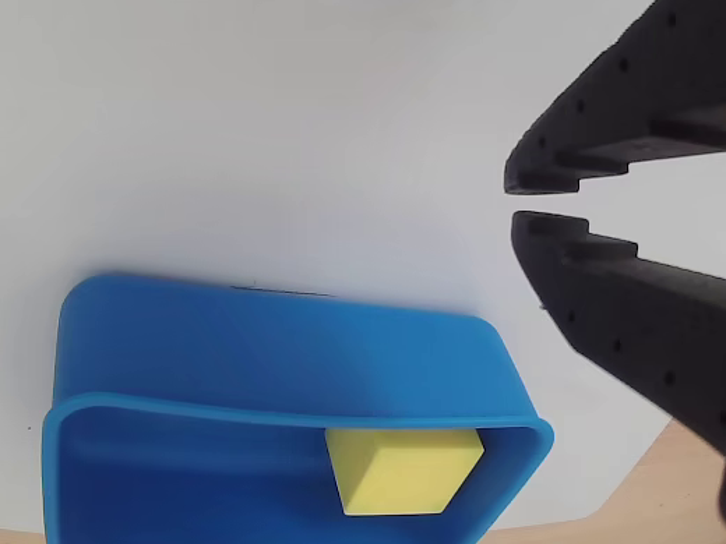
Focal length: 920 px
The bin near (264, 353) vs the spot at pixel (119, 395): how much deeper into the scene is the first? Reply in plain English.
Around 1.5 inches, I think.

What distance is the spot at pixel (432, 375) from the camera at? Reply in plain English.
Approximately 12.4 inches.

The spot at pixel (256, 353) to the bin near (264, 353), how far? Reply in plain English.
Roughly 0.1 inches.

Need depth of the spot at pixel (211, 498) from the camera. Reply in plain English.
15.2 inches from the camera.

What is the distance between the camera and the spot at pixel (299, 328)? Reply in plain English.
12.3 inches.

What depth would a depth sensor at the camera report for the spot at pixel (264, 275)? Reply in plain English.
Around 12.9 inches.

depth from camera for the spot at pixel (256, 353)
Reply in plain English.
I'd estimate 11.5 inches.

